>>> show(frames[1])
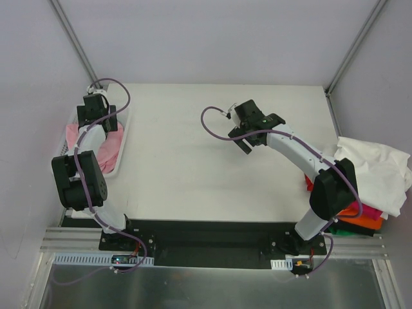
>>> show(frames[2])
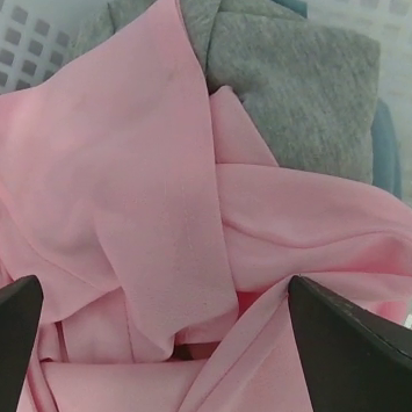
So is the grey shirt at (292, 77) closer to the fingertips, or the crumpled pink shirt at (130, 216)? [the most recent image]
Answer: The crumpled pink shirt.
